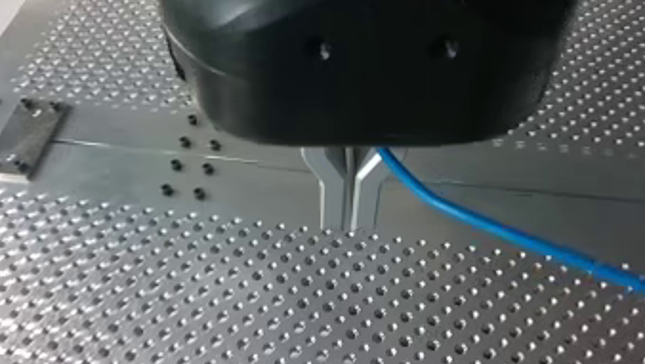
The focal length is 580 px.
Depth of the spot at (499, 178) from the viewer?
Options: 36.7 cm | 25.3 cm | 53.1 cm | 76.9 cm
53.1 cm
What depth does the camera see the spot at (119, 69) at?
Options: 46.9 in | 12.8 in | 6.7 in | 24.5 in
24.5 in
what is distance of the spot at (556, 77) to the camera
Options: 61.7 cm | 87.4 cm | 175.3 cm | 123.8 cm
61.7 cm
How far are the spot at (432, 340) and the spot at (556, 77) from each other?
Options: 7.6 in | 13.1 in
13.1 in
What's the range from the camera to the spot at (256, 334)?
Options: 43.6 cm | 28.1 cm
43.6 cm
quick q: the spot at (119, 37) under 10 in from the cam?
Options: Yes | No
No
